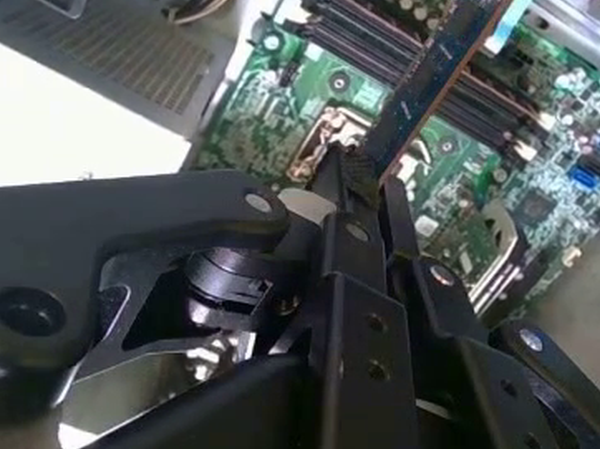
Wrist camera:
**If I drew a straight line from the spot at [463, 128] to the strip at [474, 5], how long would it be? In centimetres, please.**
23.5

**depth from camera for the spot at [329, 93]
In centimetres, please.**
37.2

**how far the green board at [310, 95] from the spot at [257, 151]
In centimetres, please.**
4.7

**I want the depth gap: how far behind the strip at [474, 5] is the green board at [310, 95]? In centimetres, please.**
22.7

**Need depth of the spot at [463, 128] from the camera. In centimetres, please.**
37.4

